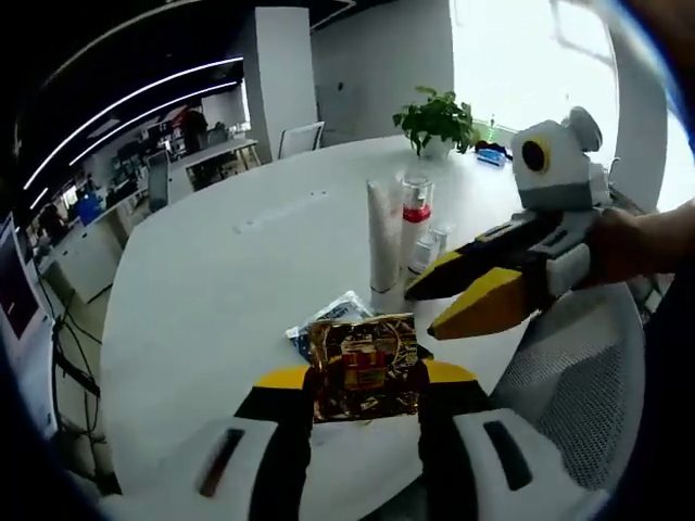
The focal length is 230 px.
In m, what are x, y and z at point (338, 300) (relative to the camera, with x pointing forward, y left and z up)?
(0.336, 0.021, -0.059)

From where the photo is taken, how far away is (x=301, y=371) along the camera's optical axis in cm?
10.0

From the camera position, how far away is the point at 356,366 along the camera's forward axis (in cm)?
11.7

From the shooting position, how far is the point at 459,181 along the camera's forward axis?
708 millimetres

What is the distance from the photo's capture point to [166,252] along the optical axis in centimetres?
48.3

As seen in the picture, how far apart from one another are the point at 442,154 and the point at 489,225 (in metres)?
0.585

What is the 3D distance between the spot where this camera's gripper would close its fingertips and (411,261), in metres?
0.157

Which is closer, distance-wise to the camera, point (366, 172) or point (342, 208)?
point (342, 208)

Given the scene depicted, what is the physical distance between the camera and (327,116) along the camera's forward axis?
3.187 meters

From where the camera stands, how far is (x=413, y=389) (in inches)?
4.26

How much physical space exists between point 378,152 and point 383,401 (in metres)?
1.126

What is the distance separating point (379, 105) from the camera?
98.61 inches

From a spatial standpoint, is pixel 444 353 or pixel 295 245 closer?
pixel 444 353

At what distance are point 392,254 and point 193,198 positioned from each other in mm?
952

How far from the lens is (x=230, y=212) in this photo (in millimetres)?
619

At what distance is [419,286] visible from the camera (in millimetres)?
177

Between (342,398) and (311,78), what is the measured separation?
3.311 meters

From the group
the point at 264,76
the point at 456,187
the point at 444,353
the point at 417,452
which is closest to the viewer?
the point at 417,452

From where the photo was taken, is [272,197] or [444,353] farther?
[272,197]

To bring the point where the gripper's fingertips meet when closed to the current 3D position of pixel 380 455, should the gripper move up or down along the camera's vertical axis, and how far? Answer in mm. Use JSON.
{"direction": "down", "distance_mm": 147}

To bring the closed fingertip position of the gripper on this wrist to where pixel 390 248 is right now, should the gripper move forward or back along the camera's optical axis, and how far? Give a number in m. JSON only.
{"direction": "forward", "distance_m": 0.136}

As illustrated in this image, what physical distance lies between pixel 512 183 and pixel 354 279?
812 mm

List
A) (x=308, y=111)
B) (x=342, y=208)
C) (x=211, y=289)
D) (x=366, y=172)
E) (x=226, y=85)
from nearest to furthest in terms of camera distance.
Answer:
(x=211, y=289) → (x=342, y=208) → (x=366, y=172) → (x=308, y=111) → (x=226, y=85)

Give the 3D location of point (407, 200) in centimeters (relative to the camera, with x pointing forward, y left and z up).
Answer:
(26.3, -6.7, 7.2)

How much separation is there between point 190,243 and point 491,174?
1.125 metres

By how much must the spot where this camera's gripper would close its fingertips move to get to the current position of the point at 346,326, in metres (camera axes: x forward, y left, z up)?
(0.004, 0.000, 0.013)

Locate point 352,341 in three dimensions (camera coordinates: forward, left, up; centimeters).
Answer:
(12.4, 0.0, -4.6)
